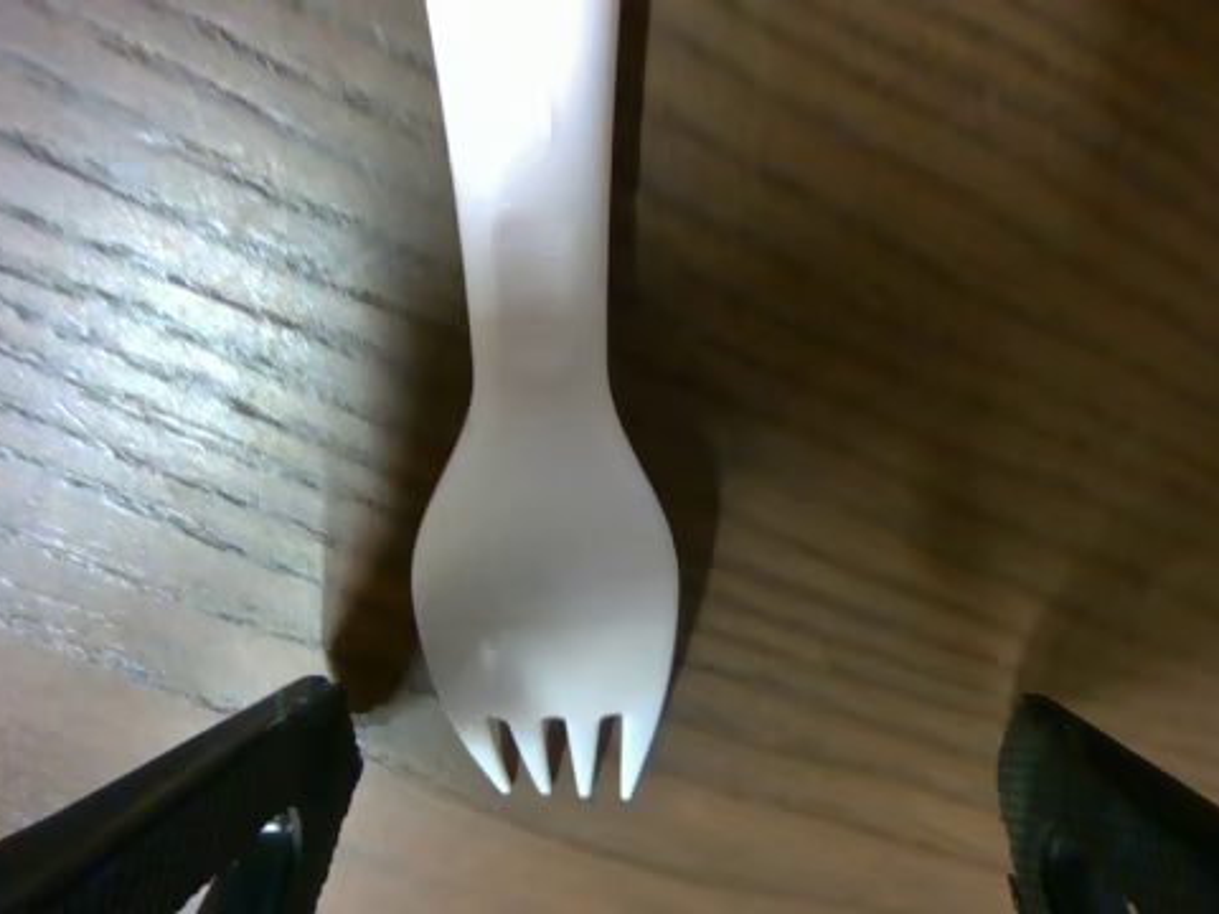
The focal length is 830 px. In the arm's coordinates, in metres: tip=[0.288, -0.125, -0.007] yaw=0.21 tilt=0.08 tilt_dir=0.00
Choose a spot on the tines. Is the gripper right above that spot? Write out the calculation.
Tines: pixel (552, 740)
Where the gripper would land: (662, 740)
Offset right in the picture ≈ -0.014 m
Offset up in the picture ≈ -0.001 m
Picture right, in the arm's axes = (cos(yaw), sin(yaw)) = (cos(0.21), sin(0.21)) = (0.978, 0.208)
Picture up, in the arm's axes = (-sin(yaw), cos(yaw)) = (-0.208, 0.978)
Move = offset right * picture right + offset up * picture up = -0.014 * (0.978, 0.208) + (-0.001) * (-0.208, 0.978) = (-0.013, -0.004) m
Target = tip + move = (0.288, -0.125) + (-0.013, -0.004) = (0.275, -0.129) m
Distance to move = sqrt((-0.013)^2 + (-0.004)^2) = 0.014 m
Lined up (within 0.02 m)? 0.014 < 0.02, so yes
